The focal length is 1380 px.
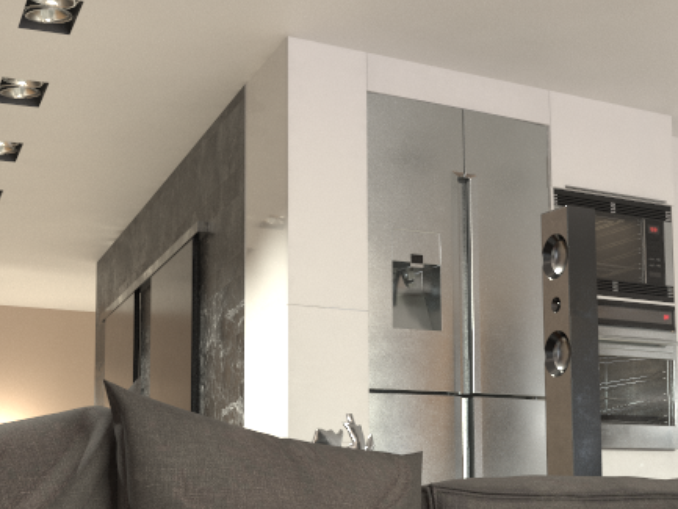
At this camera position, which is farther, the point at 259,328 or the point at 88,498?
the point at 259,328

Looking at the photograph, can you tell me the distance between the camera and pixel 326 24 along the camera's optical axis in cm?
530

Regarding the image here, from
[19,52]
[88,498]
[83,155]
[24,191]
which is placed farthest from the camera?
[24,191]

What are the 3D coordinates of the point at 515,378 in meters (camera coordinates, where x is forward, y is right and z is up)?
(5.62, 0.72, -0.51)

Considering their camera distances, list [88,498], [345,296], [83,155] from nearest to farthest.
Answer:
[88,498] → [345,296] → [83,155]

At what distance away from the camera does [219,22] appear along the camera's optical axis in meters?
5.33

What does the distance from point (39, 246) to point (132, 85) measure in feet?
11.4

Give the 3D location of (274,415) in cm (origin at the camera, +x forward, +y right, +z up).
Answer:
(531, -24, -61)

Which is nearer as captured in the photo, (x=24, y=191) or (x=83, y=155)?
(x=83, y=155)

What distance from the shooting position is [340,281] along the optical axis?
535 centimetres

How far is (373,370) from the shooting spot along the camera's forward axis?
5351 millimetres

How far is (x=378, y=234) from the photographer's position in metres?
5.47

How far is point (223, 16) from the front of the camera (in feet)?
17.3

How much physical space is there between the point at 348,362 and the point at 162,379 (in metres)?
2.13

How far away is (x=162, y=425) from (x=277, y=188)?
3.75m

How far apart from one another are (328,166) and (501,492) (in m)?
3.42

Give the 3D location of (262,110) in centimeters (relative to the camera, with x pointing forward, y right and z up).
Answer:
(573, -29, 57)

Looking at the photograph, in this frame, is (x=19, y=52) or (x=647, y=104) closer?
(x=19, y=52)

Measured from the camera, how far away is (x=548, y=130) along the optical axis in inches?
234

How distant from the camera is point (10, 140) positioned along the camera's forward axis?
22.7 feet

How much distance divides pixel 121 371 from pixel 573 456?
595 centimetres

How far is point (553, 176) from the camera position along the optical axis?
5897mm

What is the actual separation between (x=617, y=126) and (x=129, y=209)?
3250 millimetres
